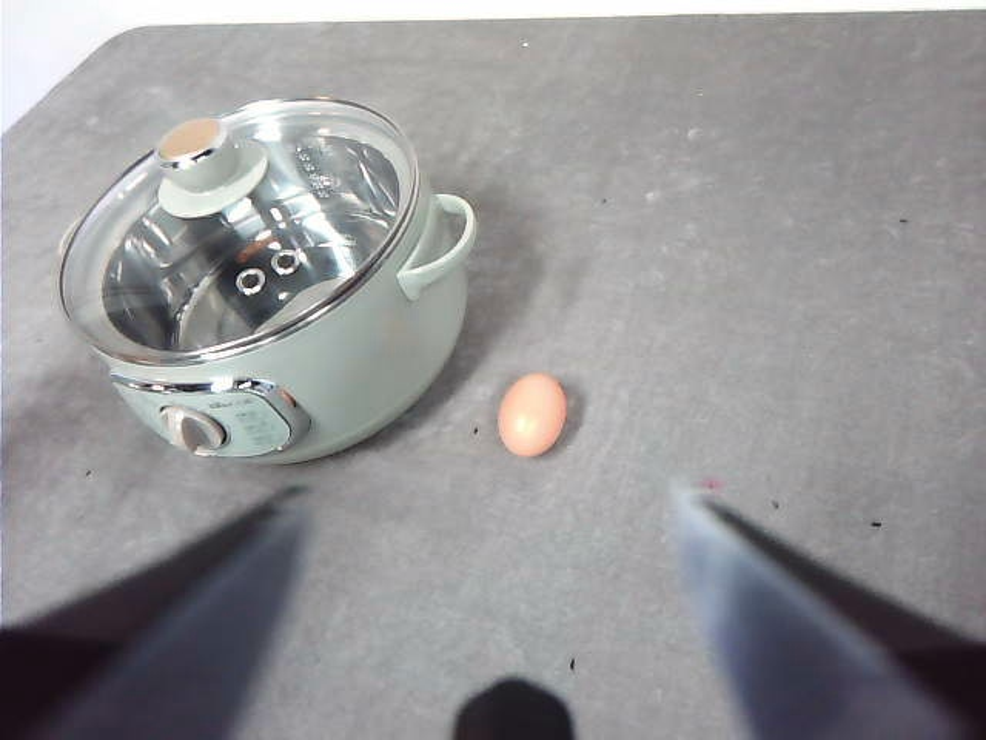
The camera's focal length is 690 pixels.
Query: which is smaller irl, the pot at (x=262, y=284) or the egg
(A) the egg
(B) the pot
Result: A
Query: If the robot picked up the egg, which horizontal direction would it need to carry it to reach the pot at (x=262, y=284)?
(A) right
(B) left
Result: B
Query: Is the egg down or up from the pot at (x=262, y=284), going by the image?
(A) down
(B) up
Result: A
